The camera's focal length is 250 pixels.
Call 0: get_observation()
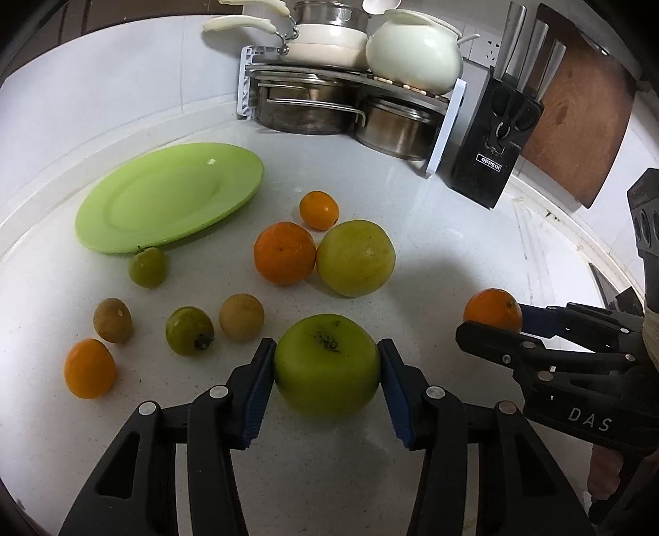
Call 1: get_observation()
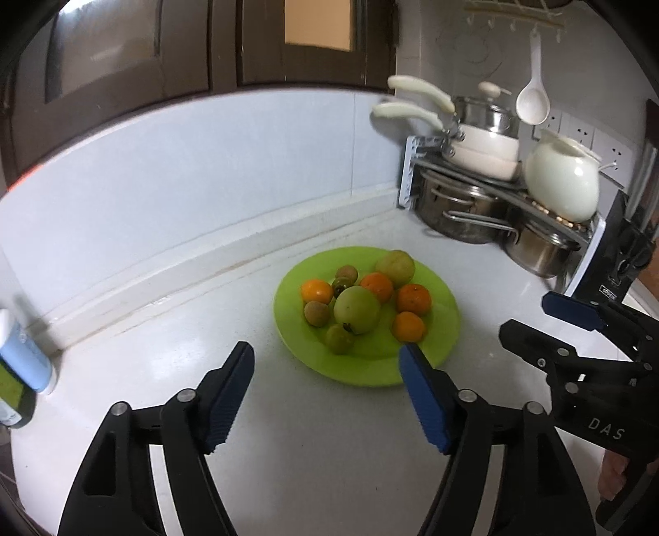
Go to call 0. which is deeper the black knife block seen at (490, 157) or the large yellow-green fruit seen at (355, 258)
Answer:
the black knife block
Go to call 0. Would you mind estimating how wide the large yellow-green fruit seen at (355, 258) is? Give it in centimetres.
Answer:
5.0 cm
